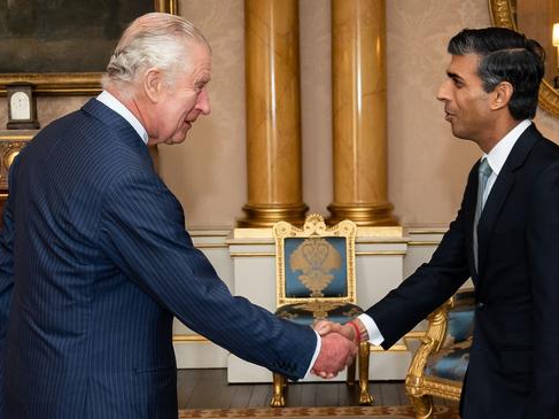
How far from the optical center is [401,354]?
224 inches

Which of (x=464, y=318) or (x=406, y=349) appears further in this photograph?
(x=406, y=349)

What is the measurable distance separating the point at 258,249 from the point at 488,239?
3528 mm

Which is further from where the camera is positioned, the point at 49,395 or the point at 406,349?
the point at 406,349

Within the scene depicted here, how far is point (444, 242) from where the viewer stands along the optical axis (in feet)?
9.40

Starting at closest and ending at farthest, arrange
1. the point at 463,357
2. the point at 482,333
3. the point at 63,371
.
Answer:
the point at 63,371 → the point at 482,333 → the point at 463,357

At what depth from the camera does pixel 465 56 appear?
7.92 ft

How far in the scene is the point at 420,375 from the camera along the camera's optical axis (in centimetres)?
433

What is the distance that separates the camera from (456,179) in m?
6.13

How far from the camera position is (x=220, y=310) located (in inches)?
84.1

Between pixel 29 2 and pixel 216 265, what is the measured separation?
2198 millimetres

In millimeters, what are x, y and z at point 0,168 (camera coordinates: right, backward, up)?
(-1760, -5560, 261)

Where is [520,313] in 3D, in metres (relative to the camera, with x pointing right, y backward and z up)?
(0.64, -2.28, -0.28)

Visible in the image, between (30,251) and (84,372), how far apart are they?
32cm

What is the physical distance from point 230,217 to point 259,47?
1.24m

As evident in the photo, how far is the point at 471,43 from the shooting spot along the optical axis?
239cm

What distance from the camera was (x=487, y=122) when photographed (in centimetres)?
241

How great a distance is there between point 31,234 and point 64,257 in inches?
5.3

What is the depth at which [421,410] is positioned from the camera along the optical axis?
440 cm

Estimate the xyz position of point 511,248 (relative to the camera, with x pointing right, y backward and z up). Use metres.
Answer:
(0.61, -2.27, -0.10)

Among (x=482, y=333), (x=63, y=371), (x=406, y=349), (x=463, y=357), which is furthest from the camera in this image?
(x=406, y=349)

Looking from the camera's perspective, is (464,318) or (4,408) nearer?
(4,408)

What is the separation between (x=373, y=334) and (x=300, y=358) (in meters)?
0.63
